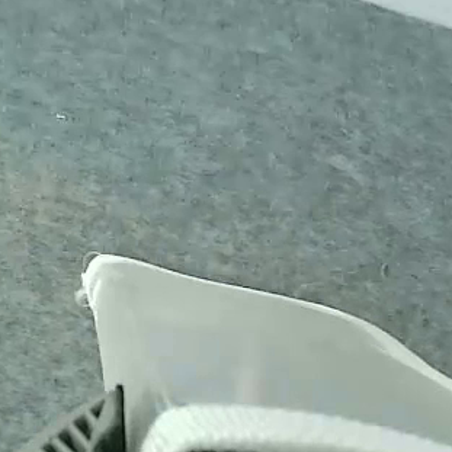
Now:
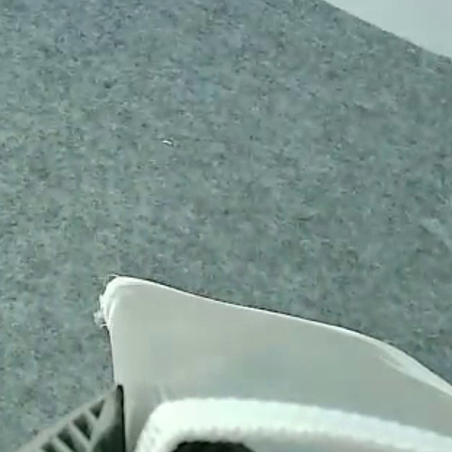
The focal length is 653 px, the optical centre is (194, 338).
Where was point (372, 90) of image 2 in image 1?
[265, 34]
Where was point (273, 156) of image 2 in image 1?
[172, 115]
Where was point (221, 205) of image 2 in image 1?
[125, 173]
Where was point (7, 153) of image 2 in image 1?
out of view
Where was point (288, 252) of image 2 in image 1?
[197, 210]
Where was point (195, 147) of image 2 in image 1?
[90, 118]
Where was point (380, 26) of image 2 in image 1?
out of view
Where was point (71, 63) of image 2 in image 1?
out of view
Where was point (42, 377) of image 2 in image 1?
out of view
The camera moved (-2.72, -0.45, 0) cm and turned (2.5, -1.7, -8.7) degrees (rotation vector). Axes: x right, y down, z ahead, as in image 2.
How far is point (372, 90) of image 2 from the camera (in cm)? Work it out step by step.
Match in image 1: (265, 34)
Lens distortion: small
With the camera's turn undone = (265, 34) rotated by (-2.5, 1.7, 8.7) degrees = (326, 82)
Parallax in x = 326 - 372 = -46 px
Pixels from centre = 326 - 194 = 132 px
Depth = (focal length * move right - pixels from centre * move ahead) / parallax = (653 * (-2.72) - 132 * 0) / (-46) = (-1776.16 - 0) / (-46) = -1776.16 / (-46) = 38.6 cm
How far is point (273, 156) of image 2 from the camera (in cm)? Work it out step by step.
Match in image 1: (172, 115)
Lens distortion: small
With the camera's turn undone = (172, 115) rotated by (-2.5, 1.7, 8.7) degrees = (223, 147)
Parallax in x = 223 - 273 = -50 px
Pixels from centre = 223 - 194 = 29 px
Depth = (focal length * move right - pixels from centre * move ahead) / parallax = (653 * (-2.72) - 29 * 0) / (-50) = (-1776.16 - 0) / (-50) = -1776.16 / (-50) = 35.5 cm
